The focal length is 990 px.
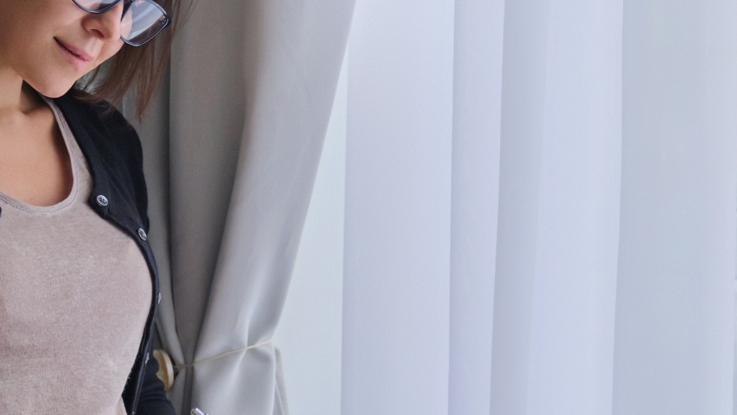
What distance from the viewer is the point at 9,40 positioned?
3.56 ft

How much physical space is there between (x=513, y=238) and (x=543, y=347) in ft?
0.43

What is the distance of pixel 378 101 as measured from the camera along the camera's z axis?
1370 millimetres

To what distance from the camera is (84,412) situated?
1027 millimetres

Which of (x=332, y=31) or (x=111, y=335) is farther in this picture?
(x=332, y=31)

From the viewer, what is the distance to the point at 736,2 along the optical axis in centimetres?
104

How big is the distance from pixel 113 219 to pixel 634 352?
596mm

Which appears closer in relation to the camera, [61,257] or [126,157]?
[61,257]

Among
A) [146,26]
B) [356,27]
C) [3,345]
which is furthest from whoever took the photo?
[356,27]

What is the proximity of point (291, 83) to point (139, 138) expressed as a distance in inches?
9.2

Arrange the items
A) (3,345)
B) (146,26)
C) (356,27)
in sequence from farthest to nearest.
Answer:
1. (356,27)
2. (146,26)
3. (3,345)

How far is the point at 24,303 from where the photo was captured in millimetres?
984

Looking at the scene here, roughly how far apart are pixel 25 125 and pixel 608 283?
2.31 feet

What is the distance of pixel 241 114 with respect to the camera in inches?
55.3

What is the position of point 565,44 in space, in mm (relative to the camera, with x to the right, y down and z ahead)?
(224, -186, 1148)

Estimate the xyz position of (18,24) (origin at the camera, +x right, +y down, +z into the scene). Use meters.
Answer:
(-0.38, -0.20, 1.07)

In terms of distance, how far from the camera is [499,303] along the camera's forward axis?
1.17 metres

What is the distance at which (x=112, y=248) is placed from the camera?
110 cm

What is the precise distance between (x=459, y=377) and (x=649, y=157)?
0.36m

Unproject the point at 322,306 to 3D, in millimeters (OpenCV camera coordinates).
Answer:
(-74, 159, 1590)

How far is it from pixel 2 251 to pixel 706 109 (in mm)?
731

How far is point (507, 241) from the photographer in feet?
3.81

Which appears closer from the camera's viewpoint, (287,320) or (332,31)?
(332,31)
